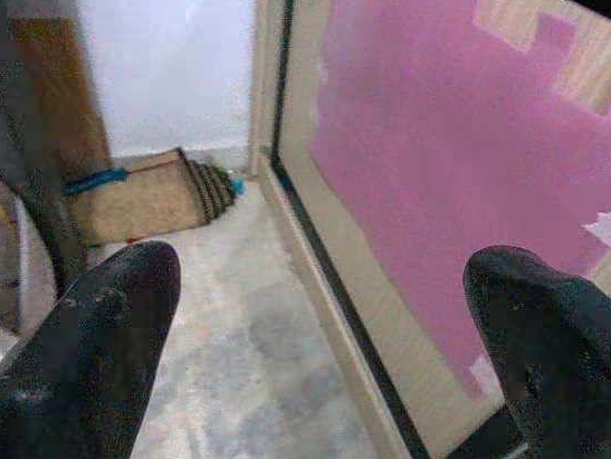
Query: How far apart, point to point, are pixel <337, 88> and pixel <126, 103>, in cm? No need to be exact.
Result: Around 54 cm, point to point.
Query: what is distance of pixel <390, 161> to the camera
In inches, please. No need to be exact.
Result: About 25 in from the camera.
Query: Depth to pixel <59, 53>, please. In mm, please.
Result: Approximately 884 mm.
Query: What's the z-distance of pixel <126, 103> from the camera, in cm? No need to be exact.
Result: Roughly 103 cm.
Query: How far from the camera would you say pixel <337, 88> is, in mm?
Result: I'd estimate 754 mm.
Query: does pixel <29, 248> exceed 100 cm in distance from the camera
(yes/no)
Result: no
